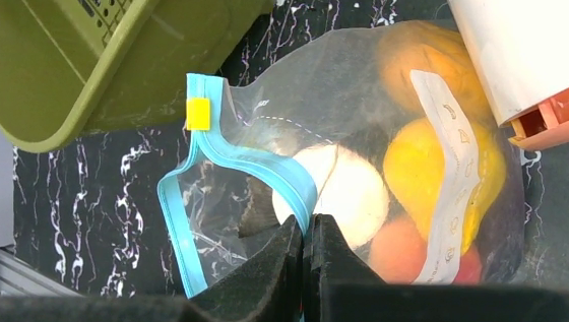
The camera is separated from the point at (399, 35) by 22.5 cm.
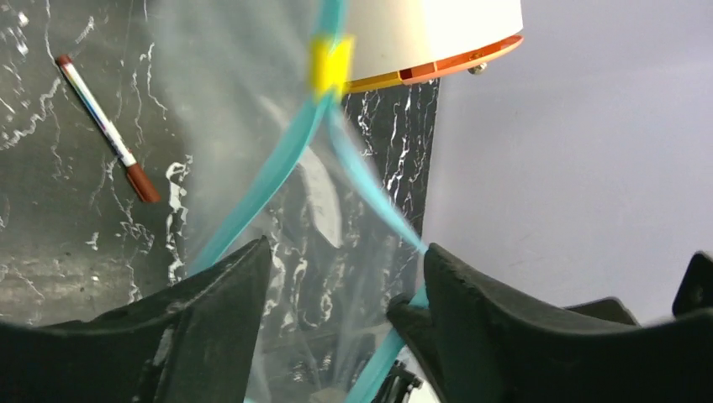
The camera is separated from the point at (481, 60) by 35.7 cm.
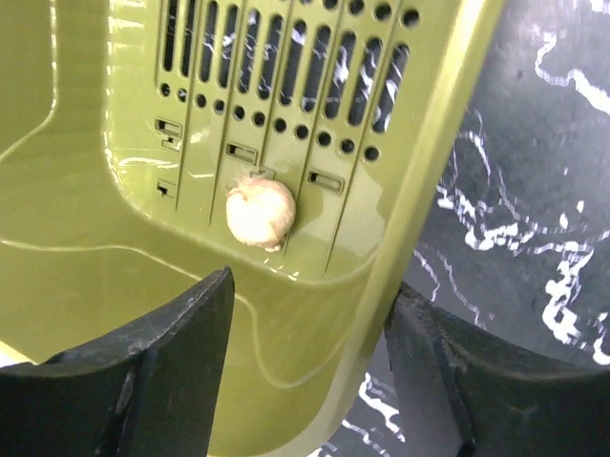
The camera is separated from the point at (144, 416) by 7.8 cm.
